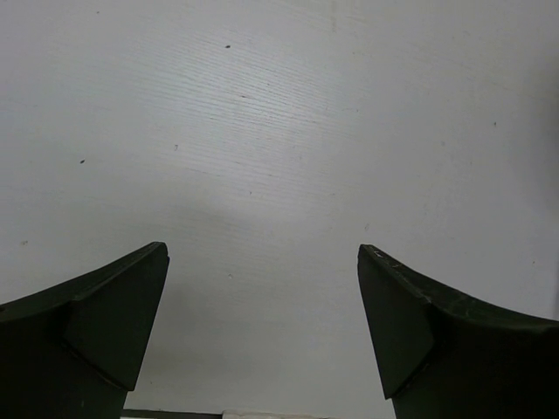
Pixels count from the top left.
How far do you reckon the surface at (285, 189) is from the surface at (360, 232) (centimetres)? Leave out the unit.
8.8
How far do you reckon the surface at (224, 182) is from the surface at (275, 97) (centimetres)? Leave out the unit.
9.0
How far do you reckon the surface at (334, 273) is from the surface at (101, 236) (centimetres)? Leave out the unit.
21.5
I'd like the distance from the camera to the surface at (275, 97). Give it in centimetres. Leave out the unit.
31.1
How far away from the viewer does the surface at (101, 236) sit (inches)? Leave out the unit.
11.3
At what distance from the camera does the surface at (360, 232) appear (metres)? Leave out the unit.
0.341
